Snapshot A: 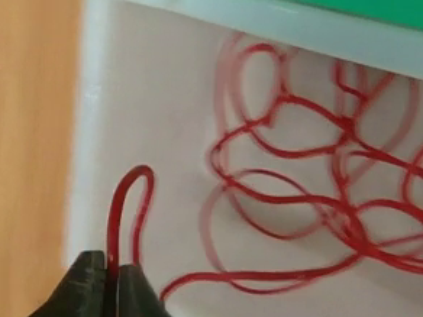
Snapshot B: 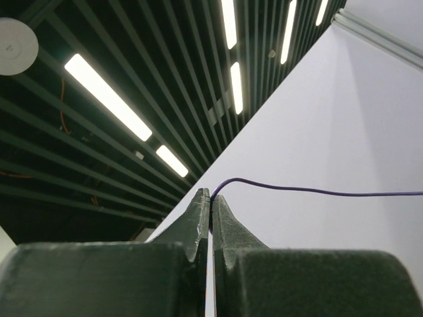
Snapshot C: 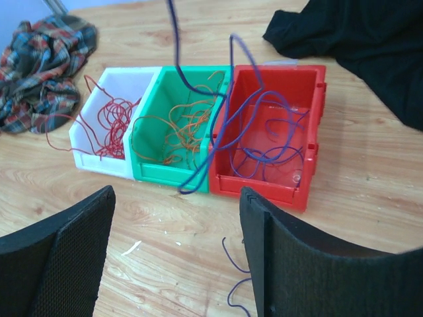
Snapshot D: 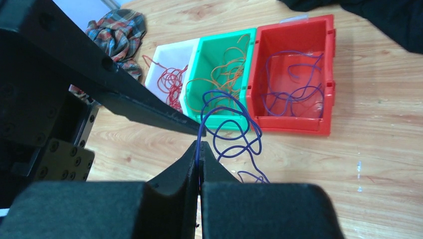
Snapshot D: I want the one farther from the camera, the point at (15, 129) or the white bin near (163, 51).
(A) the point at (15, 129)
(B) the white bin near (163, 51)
(B) the white bin near (163, 51)
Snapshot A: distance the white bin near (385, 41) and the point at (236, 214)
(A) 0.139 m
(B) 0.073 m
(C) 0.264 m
(A) 0.139 m
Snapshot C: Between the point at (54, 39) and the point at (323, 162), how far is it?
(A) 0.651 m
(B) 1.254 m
(A) 0.651 m
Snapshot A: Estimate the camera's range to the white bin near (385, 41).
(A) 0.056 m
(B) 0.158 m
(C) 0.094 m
(B) 0.158 m
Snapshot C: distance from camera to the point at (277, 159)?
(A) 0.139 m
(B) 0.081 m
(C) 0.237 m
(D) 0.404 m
(D) 0.404 m
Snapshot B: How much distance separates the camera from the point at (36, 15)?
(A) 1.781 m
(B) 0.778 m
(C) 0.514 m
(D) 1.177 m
(D) 1.177 m
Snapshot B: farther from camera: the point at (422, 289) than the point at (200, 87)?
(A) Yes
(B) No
(B) No
